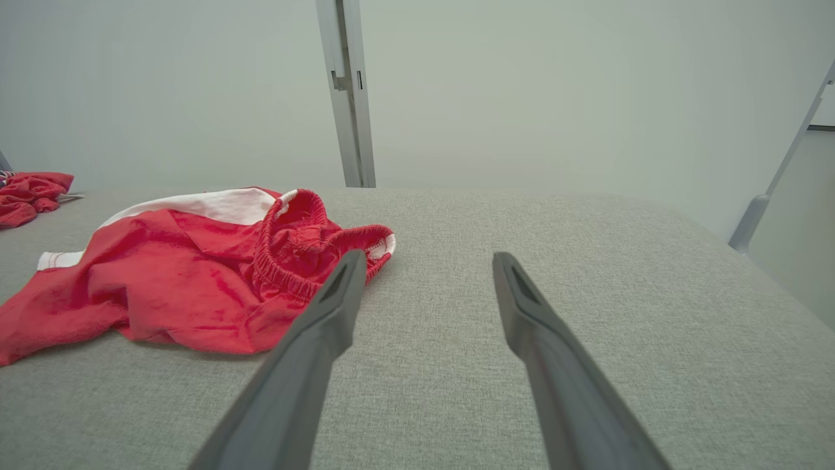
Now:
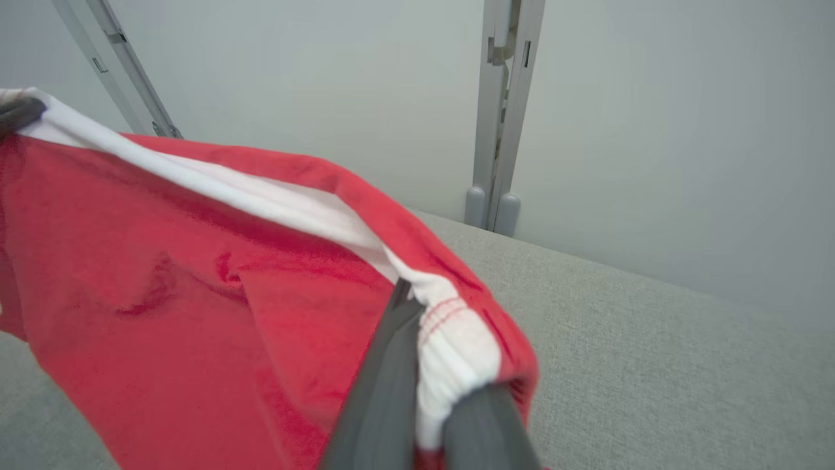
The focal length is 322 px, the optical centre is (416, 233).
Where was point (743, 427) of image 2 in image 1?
[503, 215]
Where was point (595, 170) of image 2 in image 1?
[427, 154]
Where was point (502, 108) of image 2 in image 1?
[353, 121]
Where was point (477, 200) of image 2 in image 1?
hidden
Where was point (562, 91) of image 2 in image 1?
[389, 101]
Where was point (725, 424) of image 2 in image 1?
[493, 216]
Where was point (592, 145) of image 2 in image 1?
[419, 136]
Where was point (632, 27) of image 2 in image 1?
[418, 55]
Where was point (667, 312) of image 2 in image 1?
[463, 189]
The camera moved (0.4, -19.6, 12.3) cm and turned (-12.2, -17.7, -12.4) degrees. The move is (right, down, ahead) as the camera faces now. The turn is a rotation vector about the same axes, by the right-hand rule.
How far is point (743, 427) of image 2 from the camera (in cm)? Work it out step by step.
In image 1: (503, 215)
Lens distortion: too large to triangulate
Depth by eye ≈ 20.7 cm
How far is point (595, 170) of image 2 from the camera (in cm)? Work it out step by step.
In image 1: (427, 154)
Lens distortion: small
Without the rotation = (427, 154) rotated by (12.2, 17.7, 12.4) degrees = (564, 84)
Shift in y = 84 - 170 = -86 px
Pixels from centre = 84 - 233 = -149 px
Depth = (focal length × move down - pixels from centre × move ahead) / shift = (322 × (-19.6) - (-149) × 12.3) / (-86) = (-6311.2 - (-1832.7)) / (-86) = -4478.5 / (-86) = 52.1 cm
